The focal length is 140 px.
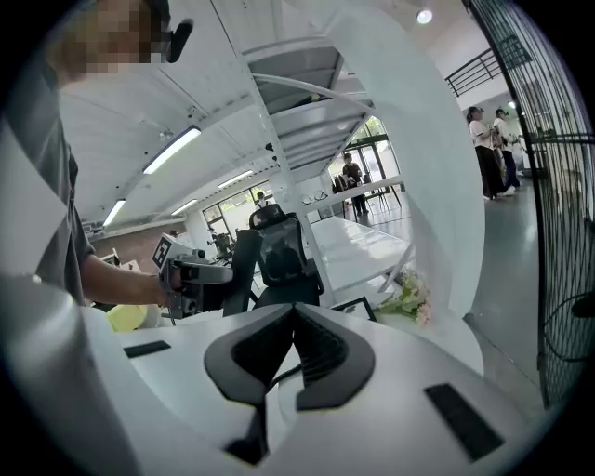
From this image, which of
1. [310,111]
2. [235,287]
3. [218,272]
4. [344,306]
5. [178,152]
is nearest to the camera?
[218,272]

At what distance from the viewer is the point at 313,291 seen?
96.6 centimetres

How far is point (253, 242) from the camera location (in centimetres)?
22.2

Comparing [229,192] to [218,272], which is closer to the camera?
[218,272]

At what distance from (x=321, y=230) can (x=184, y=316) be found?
1711 millimetres

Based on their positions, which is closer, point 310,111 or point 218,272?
point 218,272

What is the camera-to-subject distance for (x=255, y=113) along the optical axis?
201.5cm

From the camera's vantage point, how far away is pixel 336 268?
83.4cm

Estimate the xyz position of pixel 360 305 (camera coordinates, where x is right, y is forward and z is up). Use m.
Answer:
(0.204, 0.409, -0.229)

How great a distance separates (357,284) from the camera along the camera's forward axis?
646 mm

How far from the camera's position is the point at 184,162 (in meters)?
2.402

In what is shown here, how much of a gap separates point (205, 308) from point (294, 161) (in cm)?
126.4

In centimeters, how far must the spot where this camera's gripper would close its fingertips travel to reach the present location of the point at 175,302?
23.4

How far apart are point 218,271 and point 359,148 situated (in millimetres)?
5838

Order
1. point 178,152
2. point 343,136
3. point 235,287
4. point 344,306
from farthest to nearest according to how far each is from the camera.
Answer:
point 178,152, point 343,136, point 344,306, point 235,287

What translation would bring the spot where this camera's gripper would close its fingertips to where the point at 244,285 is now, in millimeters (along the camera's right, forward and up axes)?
(-81, 110, -31)

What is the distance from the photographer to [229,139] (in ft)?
8.108

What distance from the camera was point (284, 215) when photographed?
1.171 m

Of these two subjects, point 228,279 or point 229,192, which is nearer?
point 228,279

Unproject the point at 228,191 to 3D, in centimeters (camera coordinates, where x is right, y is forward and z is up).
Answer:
(-242.6, 443.9, 155.1)

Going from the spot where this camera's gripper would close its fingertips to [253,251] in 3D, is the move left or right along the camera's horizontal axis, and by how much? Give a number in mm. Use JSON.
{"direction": "left", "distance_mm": 66}

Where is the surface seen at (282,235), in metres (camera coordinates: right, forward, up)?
(-0.138, 1.196, 0.000)

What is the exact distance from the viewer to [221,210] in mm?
4504

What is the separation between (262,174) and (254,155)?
94.5cm

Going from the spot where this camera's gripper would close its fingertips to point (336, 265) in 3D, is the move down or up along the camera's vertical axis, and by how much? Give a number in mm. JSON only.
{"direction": "down", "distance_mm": 137}

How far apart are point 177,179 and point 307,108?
4.097m

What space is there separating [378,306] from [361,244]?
680 mm
